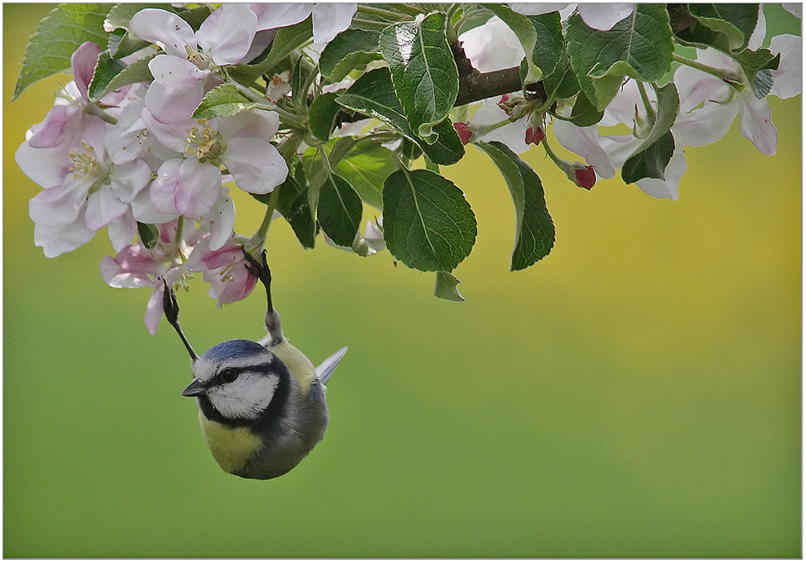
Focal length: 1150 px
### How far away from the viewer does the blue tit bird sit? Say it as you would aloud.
twenty-nine centimetres

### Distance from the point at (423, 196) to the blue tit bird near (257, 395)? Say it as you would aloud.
twelve centimetres

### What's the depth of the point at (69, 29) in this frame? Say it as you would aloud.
twenty centimetres

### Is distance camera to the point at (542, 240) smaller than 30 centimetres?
yes

